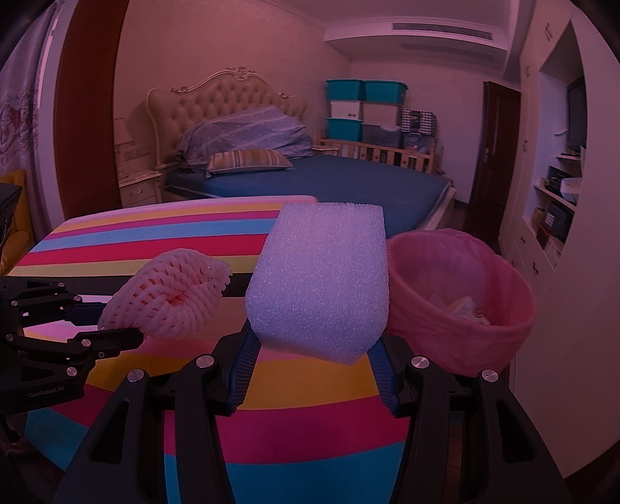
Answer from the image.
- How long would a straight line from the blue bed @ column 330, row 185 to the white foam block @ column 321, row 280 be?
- 1192 mm
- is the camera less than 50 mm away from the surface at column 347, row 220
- no
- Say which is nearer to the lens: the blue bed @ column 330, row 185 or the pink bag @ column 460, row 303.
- the pink bag
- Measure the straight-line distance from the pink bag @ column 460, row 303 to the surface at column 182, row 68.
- 2580 mm
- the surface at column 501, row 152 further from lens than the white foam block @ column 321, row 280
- yes
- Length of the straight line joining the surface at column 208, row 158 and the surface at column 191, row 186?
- 281 mm
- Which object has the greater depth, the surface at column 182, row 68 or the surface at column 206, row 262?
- the surface at column 182, row 68
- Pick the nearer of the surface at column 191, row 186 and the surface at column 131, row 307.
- the surface at column 131, row 307
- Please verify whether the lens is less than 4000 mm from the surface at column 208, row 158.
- yes
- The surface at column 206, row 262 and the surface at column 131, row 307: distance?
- 69 mm
